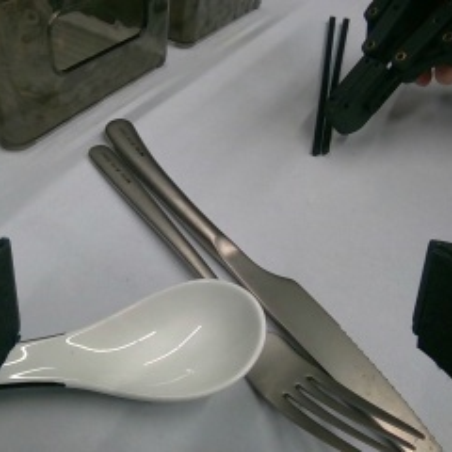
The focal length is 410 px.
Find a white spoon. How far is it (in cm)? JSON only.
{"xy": [172, 349], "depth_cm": 14.3}
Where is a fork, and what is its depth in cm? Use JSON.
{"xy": [290, 381], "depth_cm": 14.5}
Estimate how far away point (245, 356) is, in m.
0.133
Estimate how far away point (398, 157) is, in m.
0.255
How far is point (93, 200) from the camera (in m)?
0.204
